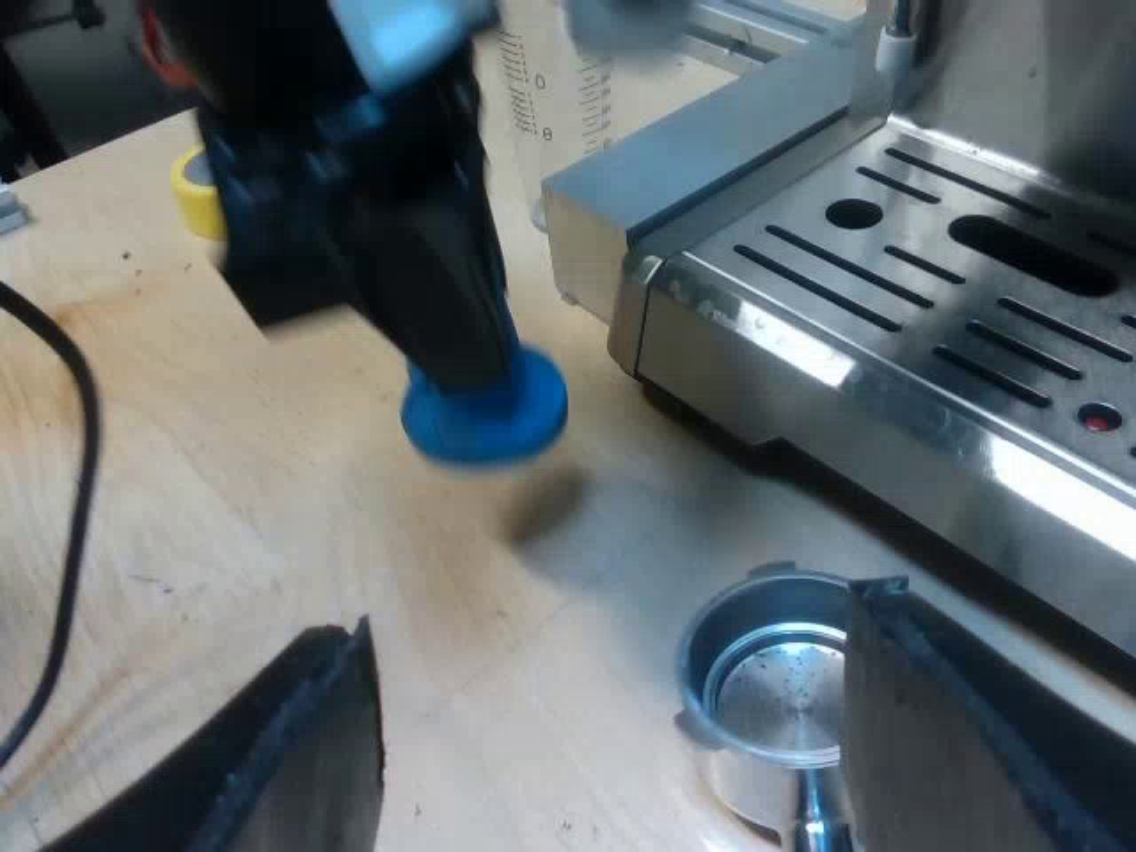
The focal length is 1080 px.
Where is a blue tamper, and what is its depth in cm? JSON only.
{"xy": [483, 412], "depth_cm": 30.8}
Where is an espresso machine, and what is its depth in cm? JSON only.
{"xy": [888, 300], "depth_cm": 33.6}
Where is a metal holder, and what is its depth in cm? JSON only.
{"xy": [773, 684], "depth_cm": 28.9}
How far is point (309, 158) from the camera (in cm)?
21.2
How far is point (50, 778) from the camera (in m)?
0.311
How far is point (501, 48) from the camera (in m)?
0.423
